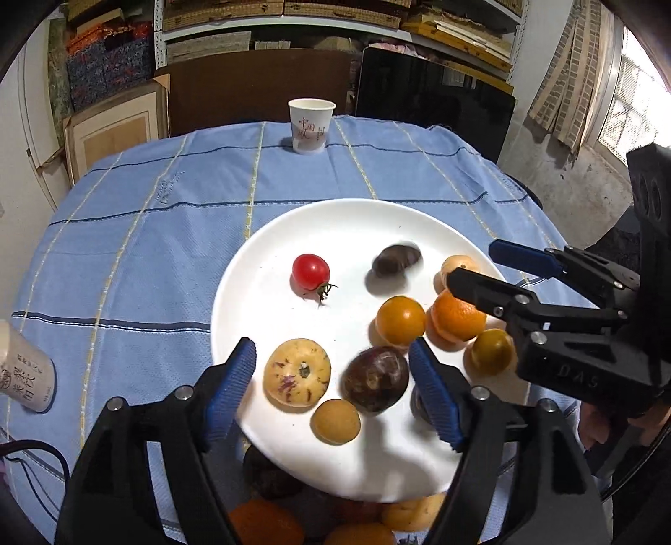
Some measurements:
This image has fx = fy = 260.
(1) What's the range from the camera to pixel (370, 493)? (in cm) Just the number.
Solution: 10.1
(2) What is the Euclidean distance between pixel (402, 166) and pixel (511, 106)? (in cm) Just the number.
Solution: 142.5
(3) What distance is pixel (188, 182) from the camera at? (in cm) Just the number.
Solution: 30.6
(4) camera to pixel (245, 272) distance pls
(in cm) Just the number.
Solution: 18.6
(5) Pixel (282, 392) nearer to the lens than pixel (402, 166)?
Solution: Yes
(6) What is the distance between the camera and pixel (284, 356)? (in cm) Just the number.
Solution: 13.9
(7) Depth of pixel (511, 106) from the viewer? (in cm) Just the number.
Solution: 101.2
